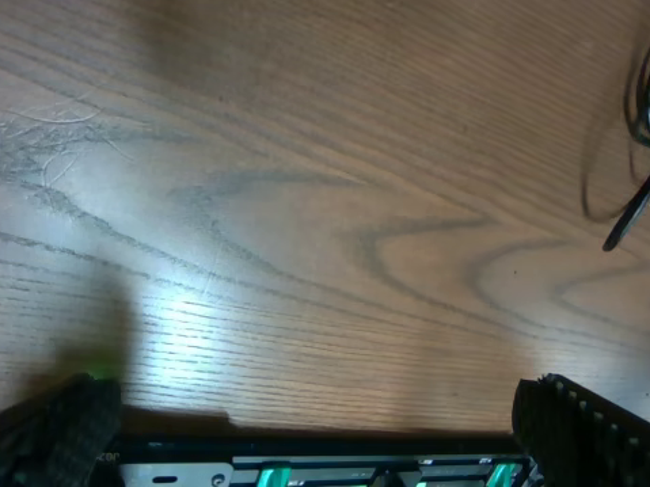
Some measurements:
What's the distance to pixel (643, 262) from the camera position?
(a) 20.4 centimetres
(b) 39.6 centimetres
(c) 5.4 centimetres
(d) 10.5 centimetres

b

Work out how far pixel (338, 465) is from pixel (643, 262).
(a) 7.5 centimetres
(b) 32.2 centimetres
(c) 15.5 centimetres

b

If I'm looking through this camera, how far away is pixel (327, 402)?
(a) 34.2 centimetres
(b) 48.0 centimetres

a

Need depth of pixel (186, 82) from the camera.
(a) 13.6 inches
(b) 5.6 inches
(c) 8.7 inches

c

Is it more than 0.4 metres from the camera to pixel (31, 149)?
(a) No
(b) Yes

a

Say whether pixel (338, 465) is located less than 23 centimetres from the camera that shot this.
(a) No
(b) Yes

a

